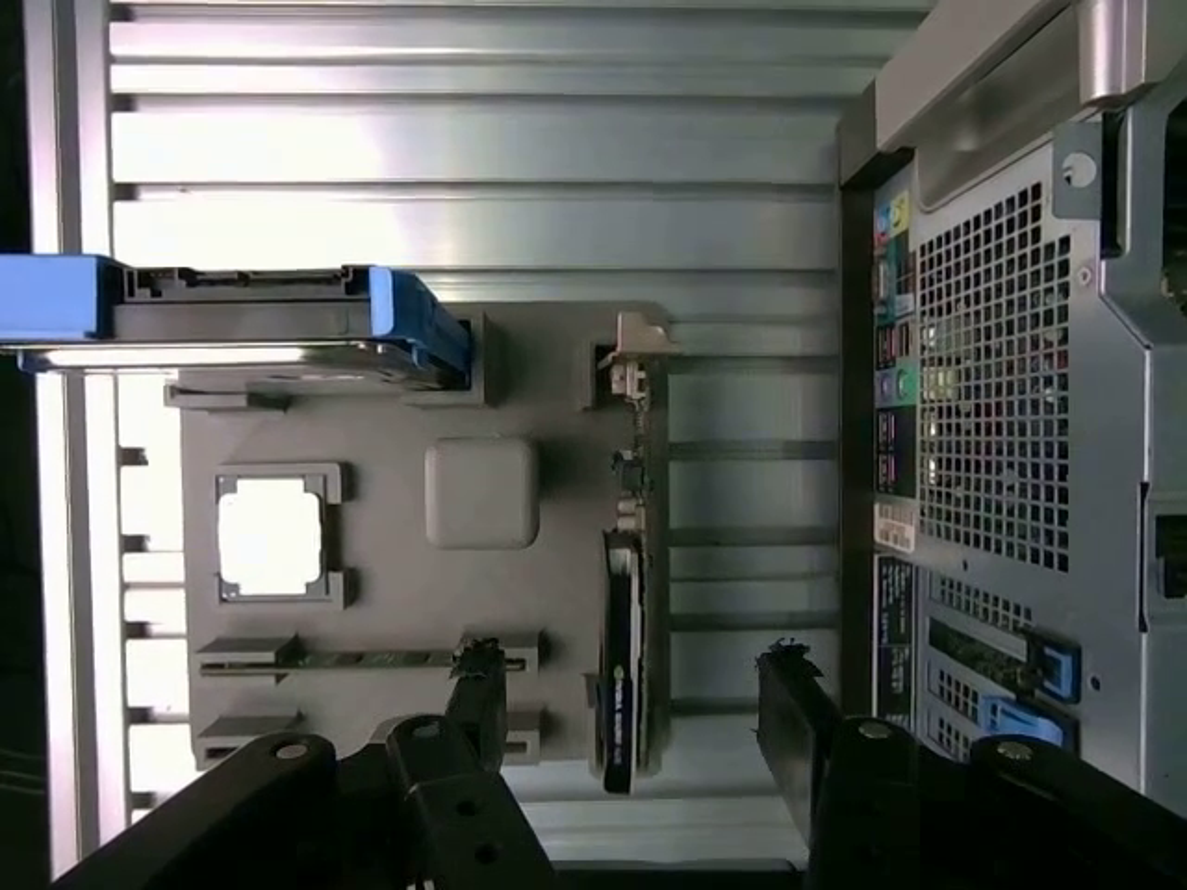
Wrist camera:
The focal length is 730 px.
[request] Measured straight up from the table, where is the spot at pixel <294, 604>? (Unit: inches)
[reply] Its height is 0.7 inches.
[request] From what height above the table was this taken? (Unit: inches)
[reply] It's 13.2 inches up.
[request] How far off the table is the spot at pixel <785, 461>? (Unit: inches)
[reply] Its height is 0.0 inches.
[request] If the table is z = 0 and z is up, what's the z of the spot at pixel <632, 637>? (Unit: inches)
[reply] Its height is 3.2 inches.
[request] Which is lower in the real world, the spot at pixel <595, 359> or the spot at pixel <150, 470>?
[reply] The spot at pixel <150, 470> is lower.
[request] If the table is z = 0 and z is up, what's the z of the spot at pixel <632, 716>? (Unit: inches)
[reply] It's 3.1 inches up.
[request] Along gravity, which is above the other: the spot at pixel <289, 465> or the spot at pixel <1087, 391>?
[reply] It's the spot at pixel <1087, 391>.
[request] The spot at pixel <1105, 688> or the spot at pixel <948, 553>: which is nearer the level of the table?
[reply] The spot at pixel <948, 553> is lower.
